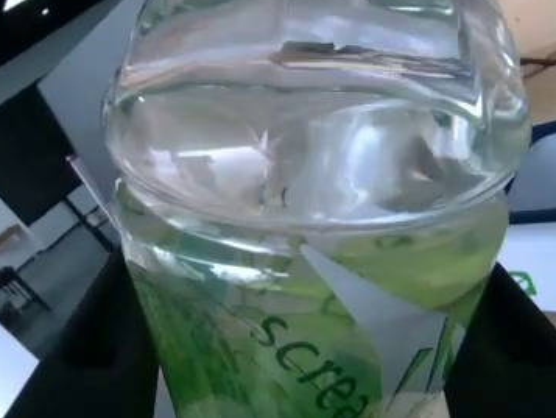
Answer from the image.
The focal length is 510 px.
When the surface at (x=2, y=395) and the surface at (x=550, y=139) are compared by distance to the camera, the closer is the surface at (x=550, y=139).
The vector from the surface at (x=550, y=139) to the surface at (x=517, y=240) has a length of 85 mm.
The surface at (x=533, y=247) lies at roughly 283 mm from the camera.
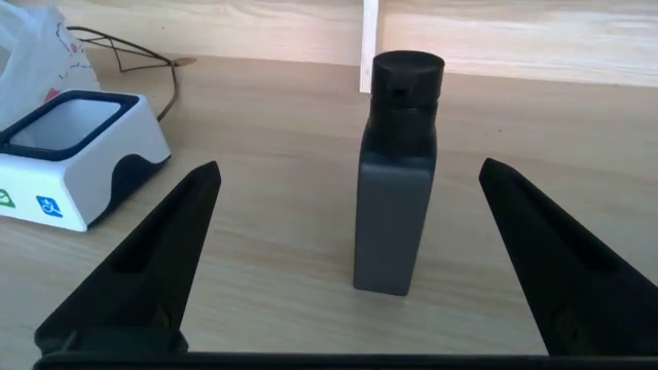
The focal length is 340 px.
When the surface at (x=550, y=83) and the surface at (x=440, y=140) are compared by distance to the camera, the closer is the surface at (x=440, y=140).
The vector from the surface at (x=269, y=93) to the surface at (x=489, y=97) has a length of 295 mm.
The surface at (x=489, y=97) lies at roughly 437 mm from the camera.
